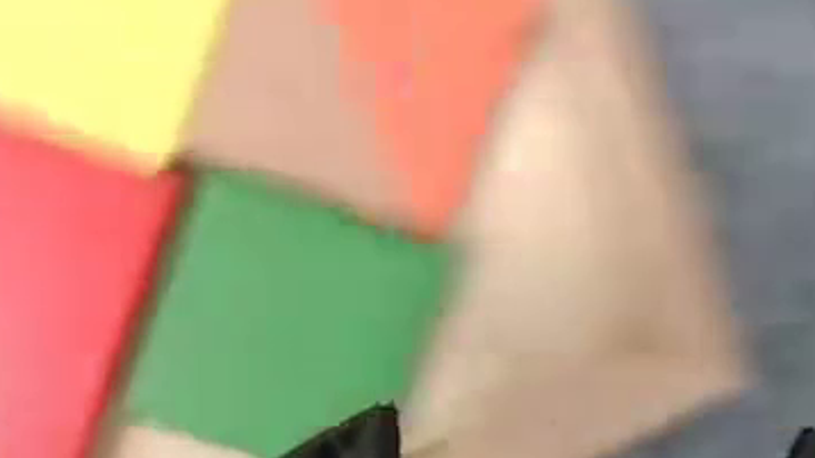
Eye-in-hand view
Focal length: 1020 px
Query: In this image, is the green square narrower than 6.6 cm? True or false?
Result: True.
